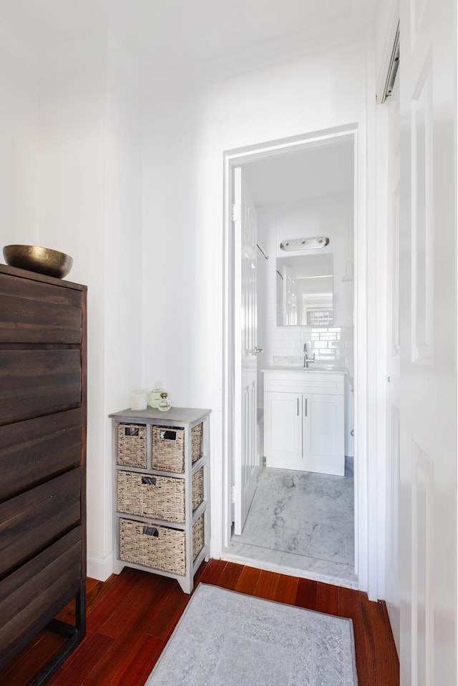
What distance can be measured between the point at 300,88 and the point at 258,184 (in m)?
1.45

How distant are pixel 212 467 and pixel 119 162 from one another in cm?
175

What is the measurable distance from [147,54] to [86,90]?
396 mm

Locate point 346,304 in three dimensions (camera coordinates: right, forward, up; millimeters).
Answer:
(1207, 3326, 396)

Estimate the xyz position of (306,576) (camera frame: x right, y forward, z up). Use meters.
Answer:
(0.40, 1.67, -1.20)

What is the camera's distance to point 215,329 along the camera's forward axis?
181 centimetres

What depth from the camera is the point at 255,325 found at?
2.49 meters

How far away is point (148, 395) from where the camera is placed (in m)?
1.87

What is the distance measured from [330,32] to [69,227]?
5.38 ft

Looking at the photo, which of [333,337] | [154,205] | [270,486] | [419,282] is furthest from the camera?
[333,337]

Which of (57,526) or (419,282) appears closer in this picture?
(419,282)

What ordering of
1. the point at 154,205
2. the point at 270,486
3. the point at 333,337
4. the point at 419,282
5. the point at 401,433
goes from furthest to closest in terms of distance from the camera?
the point at 333,337 → the point at 270,486 → the point at 154,205 → the point at 401,433 → the point at 419,282

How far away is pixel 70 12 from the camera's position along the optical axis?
1.57 metres

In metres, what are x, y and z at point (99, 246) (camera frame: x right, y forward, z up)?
(-0.67, 1.67, 0.50)

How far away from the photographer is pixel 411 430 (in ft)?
2.44

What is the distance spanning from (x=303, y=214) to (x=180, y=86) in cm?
189

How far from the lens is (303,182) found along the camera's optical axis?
304 cm

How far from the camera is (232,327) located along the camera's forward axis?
202cm

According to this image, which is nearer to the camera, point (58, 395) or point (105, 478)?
point (58, 395)

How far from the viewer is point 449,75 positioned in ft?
1.66

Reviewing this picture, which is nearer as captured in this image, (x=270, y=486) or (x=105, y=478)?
(x=105, y=478)

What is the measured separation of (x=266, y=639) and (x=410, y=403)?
123 centimetres

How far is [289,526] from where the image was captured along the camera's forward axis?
2.09 m
